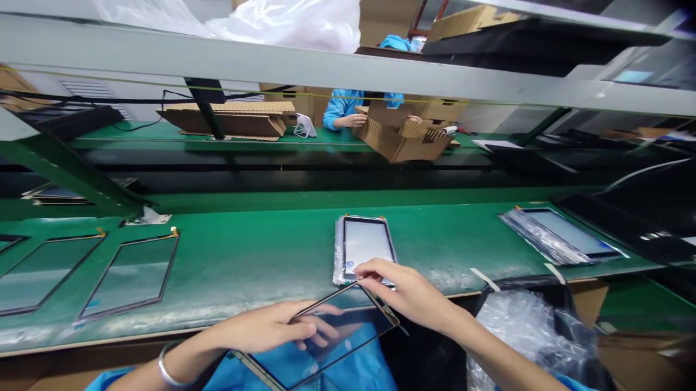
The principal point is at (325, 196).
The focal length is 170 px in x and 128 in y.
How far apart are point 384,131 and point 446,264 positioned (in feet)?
2.66

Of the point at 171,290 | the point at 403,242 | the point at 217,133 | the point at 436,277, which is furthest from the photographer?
the point at 217,133

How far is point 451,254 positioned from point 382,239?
0.22m

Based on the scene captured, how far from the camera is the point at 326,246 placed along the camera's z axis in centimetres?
45.9

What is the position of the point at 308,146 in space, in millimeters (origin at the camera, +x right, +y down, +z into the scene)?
(-113, -437, 1133)

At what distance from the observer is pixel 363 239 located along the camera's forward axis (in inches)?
17.17

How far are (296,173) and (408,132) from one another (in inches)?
32.90

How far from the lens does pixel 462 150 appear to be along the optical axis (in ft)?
3.92

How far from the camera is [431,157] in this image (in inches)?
37.00

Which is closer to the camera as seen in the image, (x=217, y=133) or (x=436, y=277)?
(x=436, y=277)

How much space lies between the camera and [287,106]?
985 mm

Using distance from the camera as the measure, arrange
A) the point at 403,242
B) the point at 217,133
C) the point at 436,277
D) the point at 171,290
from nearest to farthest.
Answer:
the point at 171,290 < the point at 436,277 < the point at 403,242 < the point at 217,133

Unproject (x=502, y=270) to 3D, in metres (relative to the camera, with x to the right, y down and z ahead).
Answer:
(0.469, 0.260, 0.460)

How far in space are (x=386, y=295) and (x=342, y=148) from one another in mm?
1104

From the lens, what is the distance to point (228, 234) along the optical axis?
0.47 m

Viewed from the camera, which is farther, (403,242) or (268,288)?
(403,242)

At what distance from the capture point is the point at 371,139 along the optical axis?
1022mm

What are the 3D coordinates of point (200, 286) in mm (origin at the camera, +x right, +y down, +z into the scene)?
(-263, 250, 362)

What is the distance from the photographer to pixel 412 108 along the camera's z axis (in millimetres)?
1232

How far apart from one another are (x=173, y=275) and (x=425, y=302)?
0.48 metres

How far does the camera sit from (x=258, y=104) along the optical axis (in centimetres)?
93.8

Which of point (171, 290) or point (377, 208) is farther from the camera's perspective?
point (377, 208)

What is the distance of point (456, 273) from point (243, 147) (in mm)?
1168
